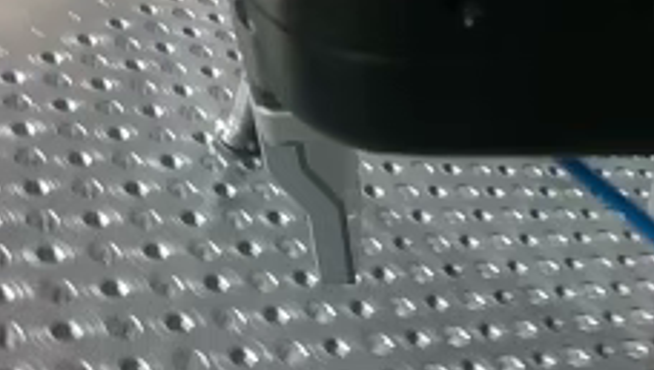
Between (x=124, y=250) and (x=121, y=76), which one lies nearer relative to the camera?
(x=124, y=250)

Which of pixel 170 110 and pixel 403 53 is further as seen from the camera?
pixel 170 110

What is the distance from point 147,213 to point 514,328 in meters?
0.12

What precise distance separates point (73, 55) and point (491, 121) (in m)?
0.27

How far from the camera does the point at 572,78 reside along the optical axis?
0.08 m

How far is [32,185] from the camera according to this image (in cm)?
27.4

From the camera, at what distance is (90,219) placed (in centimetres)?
27.0

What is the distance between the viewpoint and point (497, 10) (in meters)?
0.08

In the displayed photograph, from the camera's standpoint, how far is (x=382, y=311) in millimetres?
275

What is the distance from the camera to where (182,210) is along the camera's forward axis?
283mm

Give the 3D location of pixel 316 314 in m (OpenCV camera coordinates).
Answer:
(-0.003, 0.040, 0.270)

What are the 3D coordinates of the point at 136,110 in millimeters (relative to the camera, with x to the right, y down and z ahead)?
(-65, -26, 317)

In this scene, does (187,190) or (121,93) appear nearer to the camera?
(187,190)

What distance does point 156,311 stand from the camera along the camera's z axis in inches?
9.76

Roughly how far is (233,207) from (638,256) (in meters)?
0.17

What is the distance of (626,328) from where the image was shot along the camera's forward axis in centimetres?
30.5

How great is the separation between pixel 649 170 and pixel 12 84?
275mm

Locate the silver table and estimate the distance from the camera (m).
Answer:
[44,279], 0.245 m
